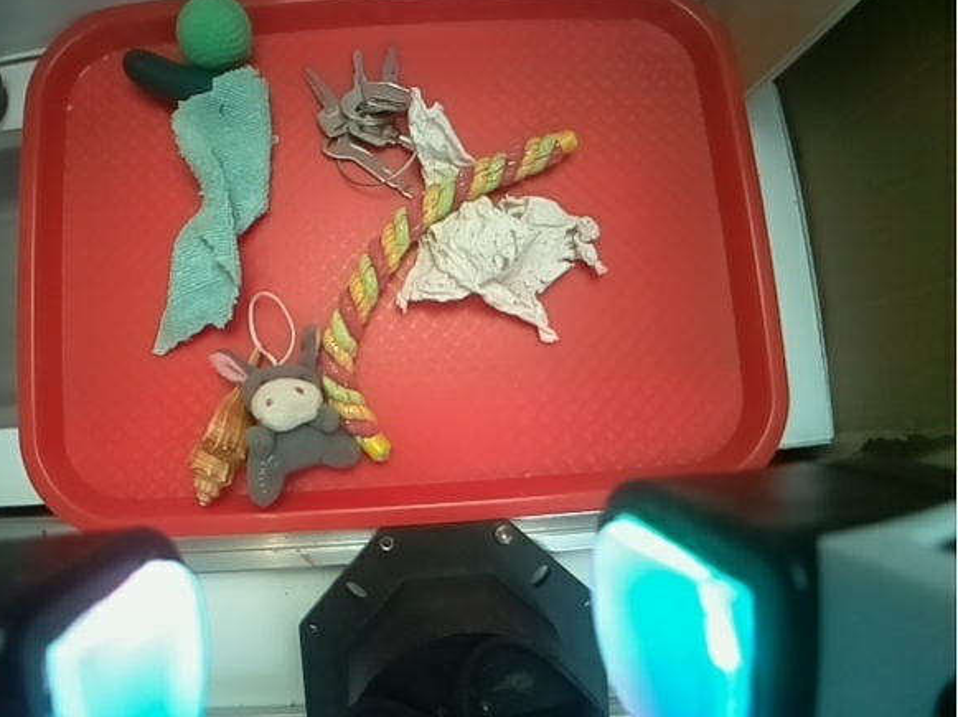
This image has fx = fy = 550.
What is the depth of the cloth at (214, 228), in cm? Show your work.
Actual size ≈ 14.1 cm
Edges: (207, 325), (228, 71)
Size in pixels = √((228 − 207)² + (325 − 71)²) = 255 px
Distance = focal length × actual size ÷ size in pixels = 550 × 14.1 ÷ 255 = 30.4 cm
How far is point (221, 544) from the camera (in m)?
0.285
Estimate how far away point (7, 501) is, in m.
0.294
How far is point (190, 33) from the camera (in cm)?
28.4
